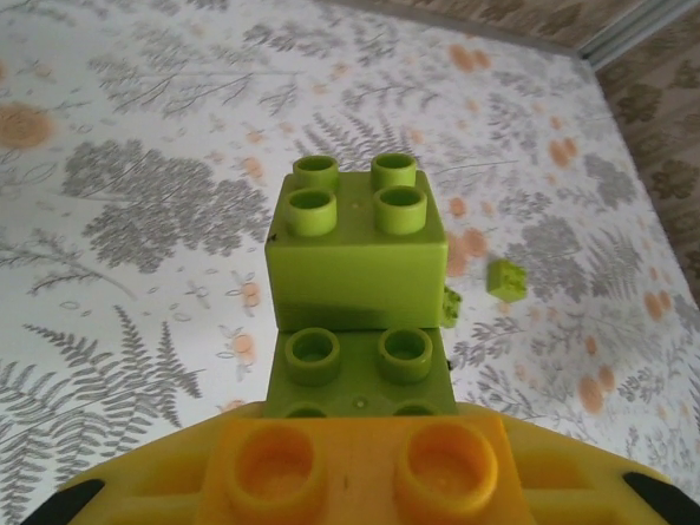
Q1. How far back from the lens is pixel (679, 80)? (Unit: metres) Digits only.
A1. 0.711

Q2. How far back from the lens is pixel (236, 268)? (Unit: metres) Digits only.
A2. 0.311

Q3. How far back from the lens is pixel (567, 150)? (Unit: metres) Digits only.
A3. 0.615

